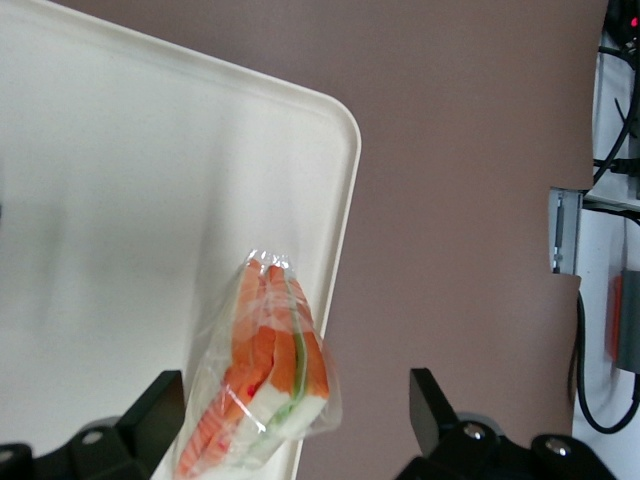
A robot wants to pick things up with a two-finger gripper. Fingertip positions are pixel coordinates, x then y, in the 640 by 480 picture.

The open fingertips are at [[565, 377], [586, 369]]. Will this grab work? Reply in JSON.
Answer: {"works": true}

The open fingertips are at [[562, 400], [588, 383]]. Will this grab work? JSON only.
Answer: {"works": true}

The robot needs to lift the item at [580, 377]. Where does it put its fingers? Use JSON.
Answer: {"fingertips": [[563, 379], [589, 371]]}

